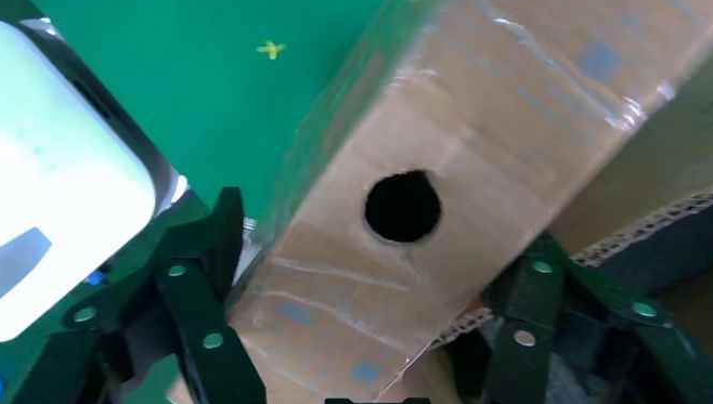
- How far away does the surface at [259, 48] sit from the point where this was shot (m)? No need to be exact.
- Approximately 0.33 m.
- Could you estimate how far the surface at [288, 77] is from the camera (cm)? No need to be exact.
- Somewhere near 33 cm.
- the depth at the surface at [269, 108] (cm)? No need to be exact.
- 34 cm or so.
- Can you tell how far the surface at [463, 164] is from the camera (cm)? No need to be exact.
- Looks like 11 cm.
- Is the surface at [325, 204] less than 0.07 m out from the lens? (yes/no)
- No
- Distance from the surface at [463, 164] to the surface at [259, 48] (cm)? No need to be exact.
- Estimated: 26 cm.
